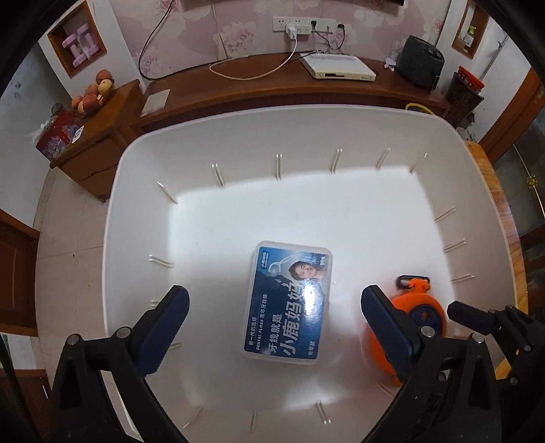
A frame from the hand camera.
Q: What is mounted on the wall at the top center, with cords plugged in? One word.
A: Outlet
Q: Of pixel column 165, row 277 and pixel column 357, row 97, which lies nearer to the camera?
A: pixel column 165, row 277
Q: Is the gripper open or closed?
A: It is open.
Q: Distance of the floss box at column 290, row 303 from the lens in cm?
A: 13.8
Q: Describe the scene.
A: A black gripper reaches over a large white container with a blue, labeled package and an orange object inside. Behind it is a brown wooden surface with a white electronic device and cables, against a wall with patterned wallpaper. Brown wooden furniture and a tiled floor are visible around the edges.
